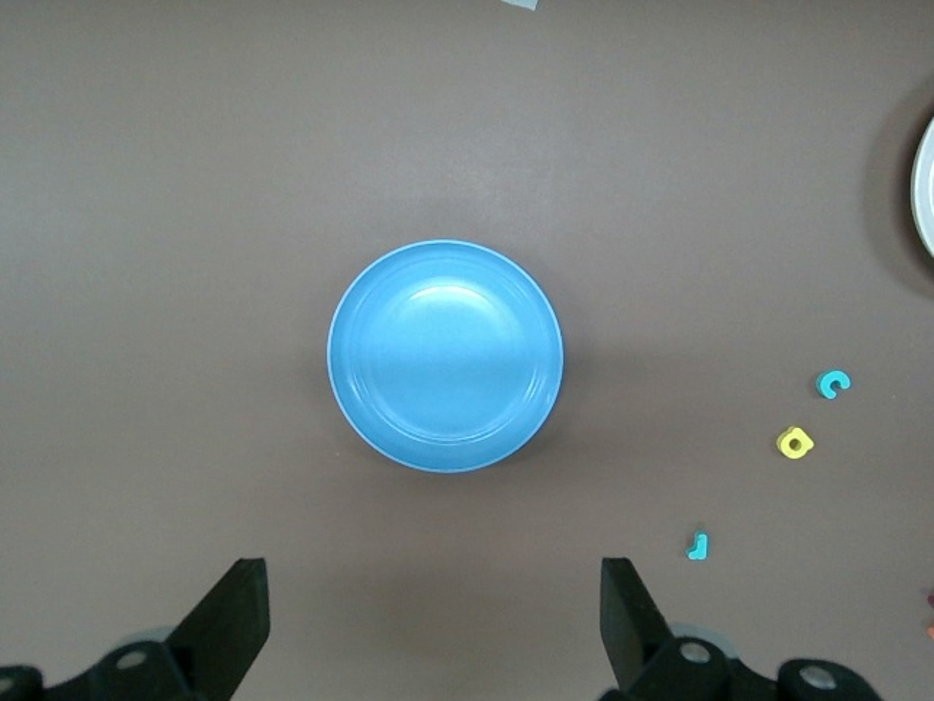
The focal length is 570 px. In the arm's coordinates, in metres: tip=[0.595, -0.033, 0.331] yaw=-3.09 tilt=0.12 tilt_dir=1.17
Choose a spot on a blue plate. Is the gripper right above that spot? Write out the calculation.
Blue plate: pixel (445, 357)
Where the gripper would land: (479, 354)
Offset right in the image ≈ -0.029 m
Offset up in the image ≈ -0.002 m
Image right, in the arm's axes = (cos(yaw), sin(yaw)) = (cos(-3.09), sin(-3.09)) = (-0.999, -0.052)
Image up, in the arm's axes = (-sin(yaw), cos(yaw)) = (0.052, -0.999)
Move = offset right * image right + offset up * image up = -0.029 * (-0.999, -0.052) + (-0.002) * (0.052, -0.999) = (0.029, 0.004) m
Target = tip + move = (0.595, -0.033) + (0.029, 0.004) = (0.624, -0.029) m
Distance to move = sqrt(0.029^2 + 0.004^2) = 0.029 m
Lined up (within 0.02 m)? 0.029 >= 0.02, so no
